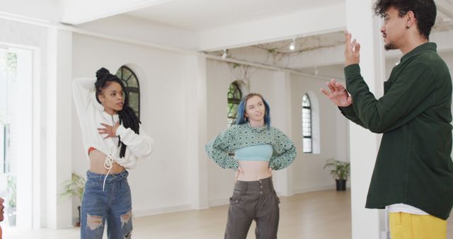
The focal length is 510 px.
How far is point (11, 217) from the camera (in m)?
7.70
